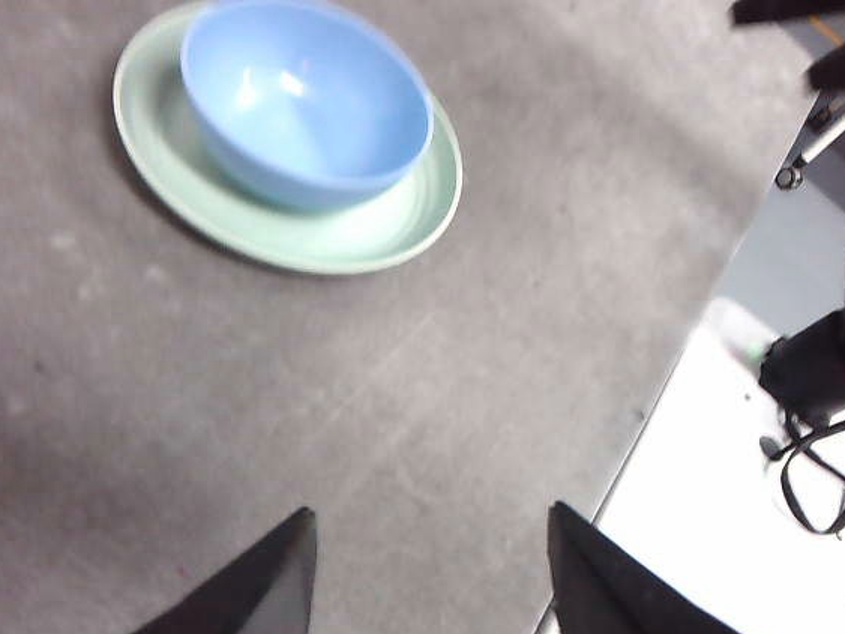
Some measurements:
* **the blue bowl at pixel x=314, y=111 offset from fingertips along pointing direction:** 349 mm
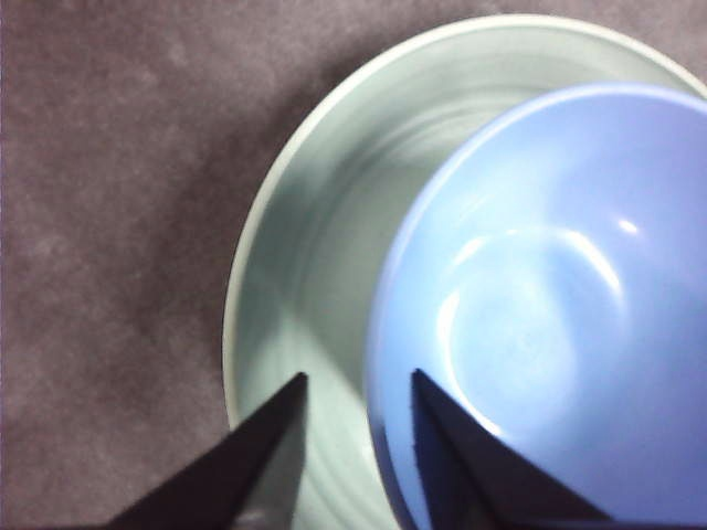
* **the blue bowl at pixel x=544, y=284 offset from fingertips along pointing direction:** 50 mm
